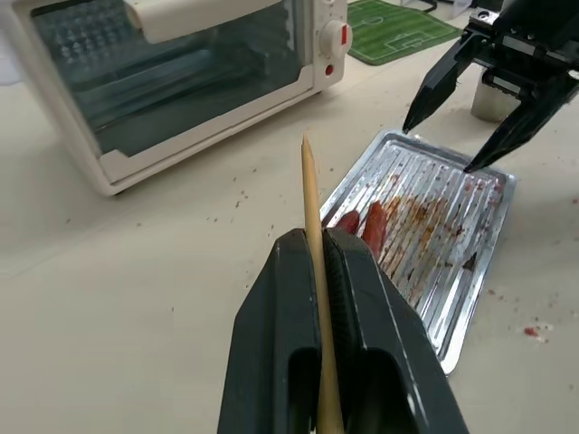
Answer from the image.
Estimate depth: pixel column 267, row 152.
=> 388mm
In terms of distance from the camera, by what margin does pixel column 289, row 200 exceed pixel column 362, row 267?
=> 261mm
Estimate how far from the lens the wooden skewer near column 311, row 212 is.
=> 97mm
Could you estimate how far pixel column 251, row 112 is from the camera?
=> 375mm
